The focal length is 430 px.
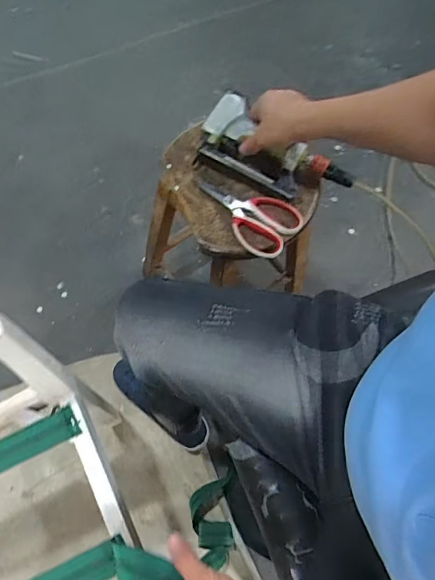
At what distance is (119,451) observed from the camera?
965mm

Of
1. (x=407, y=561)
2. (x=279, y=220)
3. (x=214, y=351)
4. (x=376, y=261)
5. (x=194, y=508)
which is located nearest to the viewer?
(x=407, y=561)

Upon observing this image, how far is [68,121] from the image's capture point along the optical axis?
4.710ft

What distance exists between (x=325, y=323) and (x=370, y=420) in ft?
0.503

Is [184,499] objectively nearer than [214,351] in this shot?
No

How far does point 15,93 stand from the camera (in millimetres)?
1360

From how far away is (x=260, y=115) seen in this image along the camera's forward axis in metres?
0.696

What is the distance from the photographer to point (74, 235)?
4.043ft

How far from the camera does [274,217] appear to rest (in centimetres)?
70.6

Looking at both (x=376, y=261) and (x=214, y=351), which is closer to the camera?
(x=214, y=351)

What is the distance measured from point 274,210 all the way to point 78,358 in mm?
633

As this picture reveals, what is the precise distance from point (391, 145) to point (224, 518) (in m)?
0.776

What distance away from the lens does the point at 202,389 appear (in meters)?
0.530

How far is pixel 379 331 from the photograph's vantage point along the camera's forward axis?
506 millimetres

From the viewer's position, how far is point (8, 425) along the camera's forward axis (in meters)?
0.585

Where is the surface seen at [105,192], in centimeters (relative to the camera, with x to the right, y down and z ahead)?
(-31.8, -27.1, 122.0)

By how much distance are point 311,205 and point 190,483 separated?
642mm

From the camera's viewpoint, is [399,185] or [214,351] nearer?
[214,351]

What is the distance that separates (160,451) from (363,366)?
0.617 meters

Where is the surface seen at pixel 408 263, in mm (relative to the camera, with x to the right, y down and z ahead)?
(473, -61, 1142)

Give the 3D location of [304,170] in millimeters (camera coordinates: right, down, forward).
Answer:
(141, -195, 753)

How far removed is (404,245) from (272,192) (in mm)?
593

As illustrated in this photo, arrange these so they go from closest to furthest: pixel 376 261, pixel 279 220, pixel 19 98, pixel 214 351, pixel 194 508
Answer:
pixel 214 351 → pixel 279 220 → pixel 194 508 → pixel 376 261 → pixel 19 98
